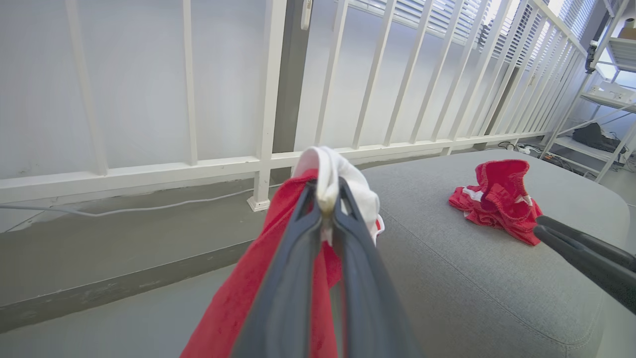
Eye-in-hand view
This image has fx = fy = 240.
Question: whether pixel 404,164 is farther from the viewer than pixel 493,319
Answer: Yes.

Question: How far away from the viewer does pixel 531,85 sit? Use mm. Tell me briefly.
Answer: Maybe 1929 millimeters.

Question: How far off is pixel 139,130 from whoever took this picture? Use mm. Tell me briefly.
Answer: The camera is 740 millimeters from pixel 139,130.

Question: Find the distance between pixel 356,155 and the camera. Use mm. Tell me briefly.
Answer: About 965 millimeters.

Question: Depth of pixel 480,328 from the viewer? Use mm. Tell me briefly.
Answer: Close to 345 millimeters.

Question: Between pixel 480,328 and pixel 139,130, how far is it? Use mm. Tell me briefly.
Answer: About 956 millimeters, straight-line.

